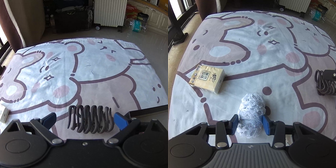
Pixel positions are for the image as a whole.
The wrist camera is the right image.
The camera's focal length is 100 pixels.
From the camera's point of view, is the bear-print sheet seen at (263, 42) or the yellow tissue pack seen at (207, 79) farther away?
The bear-print sheet
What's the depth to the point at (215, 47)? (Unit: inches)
10.5 in
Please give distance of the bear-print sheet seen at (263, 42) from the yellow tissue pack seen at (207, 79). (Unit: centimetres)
19.7 cm
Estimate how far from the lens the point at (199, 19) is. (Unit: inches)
18.8 in
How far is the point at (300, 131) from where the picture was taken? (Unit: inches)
2.8 in
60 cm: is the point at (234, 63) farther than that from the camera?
No
